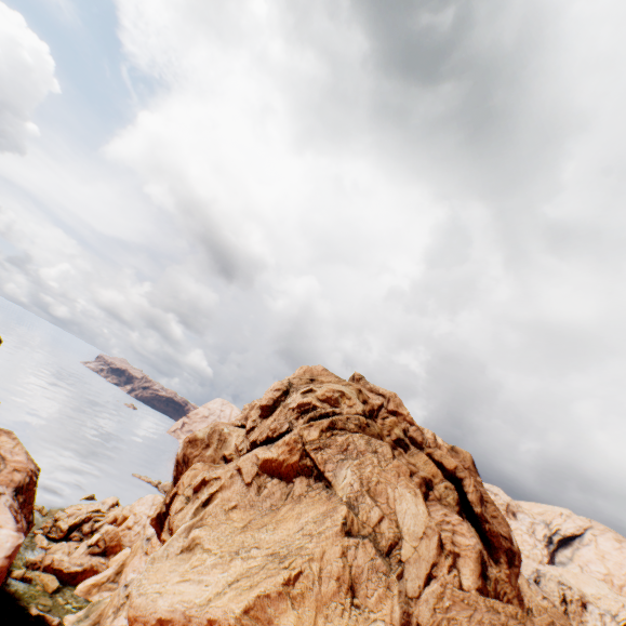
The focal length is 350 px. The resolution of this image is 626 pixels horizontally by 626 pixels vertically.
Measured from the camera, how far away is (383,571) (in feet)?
80.4

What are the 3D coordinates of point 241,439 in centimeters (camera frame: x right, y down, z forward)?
(-724, 1328, 3559)

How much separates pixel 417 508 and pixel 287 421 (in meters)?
13.3

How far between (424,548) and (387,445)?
8.13 metres

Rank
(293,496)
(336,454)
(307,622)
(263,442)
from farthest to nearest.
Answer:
(263,442)
(336,454)
(293,496)
(307,622)

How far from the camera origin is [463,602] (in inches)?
980

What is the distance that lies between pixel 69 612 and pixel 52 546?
13209 millimetres

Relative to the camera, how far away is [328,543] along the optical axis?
956 inches

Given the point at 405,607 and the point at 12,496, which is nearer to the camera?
the point at 405,607

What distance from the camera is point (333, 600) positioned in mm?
22220

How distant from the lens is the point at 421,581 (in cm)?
2563

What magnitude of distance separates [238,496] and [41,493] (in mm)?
57186

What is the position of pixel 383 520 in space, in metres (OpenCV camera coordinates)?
(5.54, 16.52, 27.25)

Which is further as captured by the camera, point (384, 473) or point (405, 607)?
point (384, 473)

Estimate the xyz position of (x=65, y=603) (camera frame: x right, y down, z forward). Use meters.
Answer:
(-28.24, 33.63, 40.24)

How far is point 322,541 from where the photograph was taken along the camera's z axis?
24.4 meters

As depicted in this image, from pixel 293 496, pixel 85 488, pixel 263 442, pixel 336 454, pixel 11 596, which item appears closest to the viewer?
pixel 293 496

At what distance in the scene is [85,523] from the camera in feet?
178

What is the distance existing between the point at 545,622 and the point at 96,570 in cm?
5115

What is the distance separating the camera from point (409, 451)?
36.4 meters

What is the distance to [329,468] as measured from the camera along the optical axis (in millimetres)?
29545

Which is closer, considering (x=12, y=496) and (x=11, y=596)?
(x=12, y=496)

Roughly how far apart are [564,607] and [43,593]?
9922 cm
